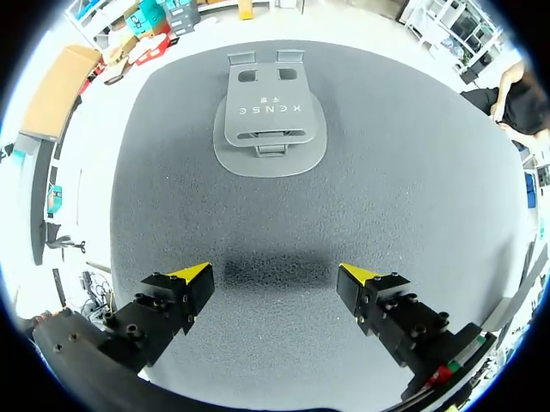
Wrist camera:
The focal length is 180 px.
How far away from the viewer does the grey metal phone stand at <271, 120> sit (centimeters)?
10.5 cm
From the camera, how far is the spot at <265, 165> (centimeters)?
12.1 cm
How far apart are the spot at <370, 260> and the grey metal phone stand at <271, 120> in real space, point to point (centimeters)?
11.8 cm
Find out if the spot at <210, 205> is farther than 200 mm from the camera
nope
